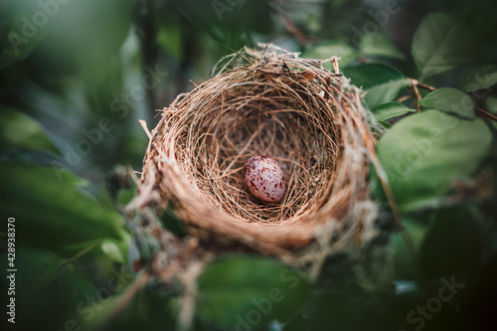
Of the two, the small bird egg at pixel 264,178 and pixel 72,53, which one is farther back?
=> The small bird egg at pixel 264,178.
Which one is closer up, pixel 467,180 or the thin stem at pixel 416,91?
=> Pixel 467,180.
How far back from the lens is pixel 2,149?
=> 12.6 centimeters.
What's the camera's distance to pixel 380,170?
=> 11.0 centimeters.
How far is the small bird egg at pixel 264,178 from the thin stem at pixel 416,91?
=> 7.8 centimeters.
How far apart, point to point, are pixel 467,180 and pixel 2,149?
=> 16.8 centimeters.
